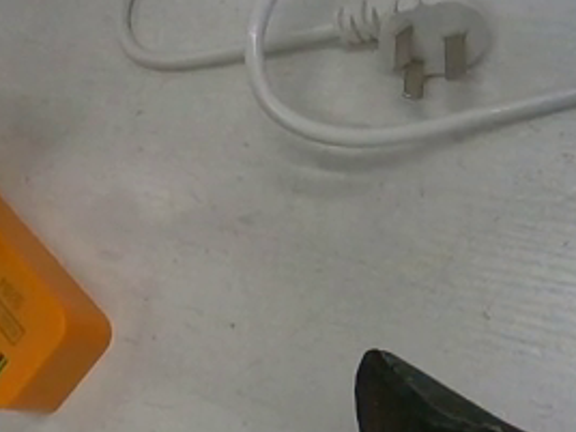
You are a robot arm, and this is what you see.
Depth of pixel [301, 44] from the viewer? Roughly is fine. 32 centimeters
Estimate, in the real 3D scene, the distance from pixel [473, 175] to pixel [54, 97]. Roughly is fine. 18 centimeters
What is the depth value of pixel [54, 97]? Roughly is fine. 36 centimeters
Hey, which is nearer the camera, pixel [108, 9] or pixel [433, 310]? Pixel [433, 310]
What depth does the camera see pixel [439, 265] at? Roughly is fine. 28 centimeters
